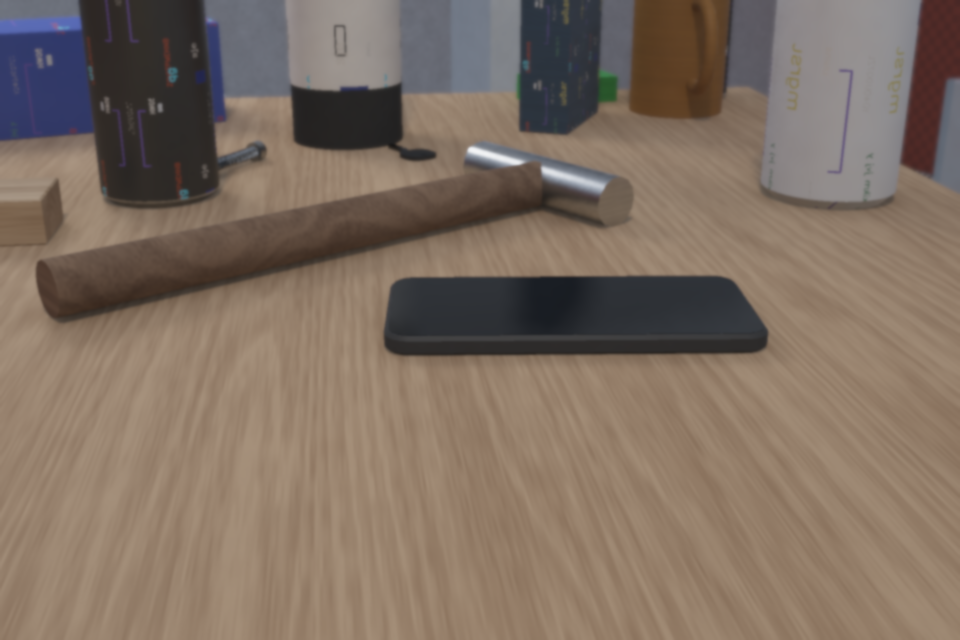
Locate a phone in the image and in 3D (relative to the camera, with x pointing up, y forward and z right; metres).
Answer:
(571,316), at (0.001, 0.464, 0.037)

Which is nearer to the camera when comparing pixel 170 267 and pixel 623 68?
pixel 170 267

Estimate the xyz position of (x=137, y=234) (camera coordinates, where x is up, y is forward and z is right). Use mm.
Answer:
(44, 597, -176)

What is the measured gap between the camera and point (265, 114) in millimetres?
891

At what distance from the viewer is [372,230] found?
563 mm

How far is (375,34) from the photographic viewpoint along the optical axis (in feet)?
2.483

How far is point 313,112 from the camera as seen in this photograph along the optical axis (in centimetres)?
77.2

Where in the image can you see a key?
[413, 153]

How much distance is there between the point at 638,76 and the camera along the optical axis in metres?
0.885

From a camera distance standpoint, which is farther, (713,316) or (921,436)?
(713,316)

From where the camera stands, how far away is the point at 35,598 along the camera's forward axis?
0.978 feet

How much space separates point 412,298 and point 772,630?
0.237 m

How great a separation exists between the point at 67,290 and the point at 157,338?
0.044 metres

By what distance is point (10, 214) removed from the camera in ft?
1.874

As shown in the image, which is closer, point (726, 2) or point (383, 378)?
point (383, 378)

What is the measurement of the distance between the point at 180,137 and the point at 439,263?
178 mm

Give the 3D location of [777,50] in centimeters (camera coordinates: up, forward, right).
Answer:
(14.8, 63.7, 16.3)

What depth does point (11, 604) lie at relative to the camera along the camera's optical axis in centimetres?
29.6

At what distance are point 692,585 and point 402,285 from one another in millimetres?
230
